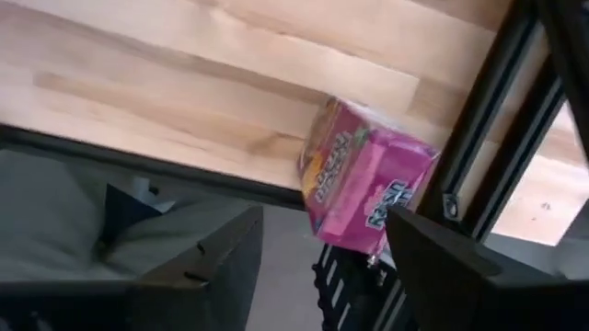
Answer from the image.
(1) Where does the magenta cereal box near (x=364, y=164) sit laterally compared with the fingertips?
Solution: Right: 2.3 centimeters
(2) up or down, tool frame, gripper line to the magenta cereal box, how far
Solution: Up: 0.4 centimeters
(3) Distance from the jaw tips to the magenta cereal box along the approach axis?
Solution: About 4.4 centimeters
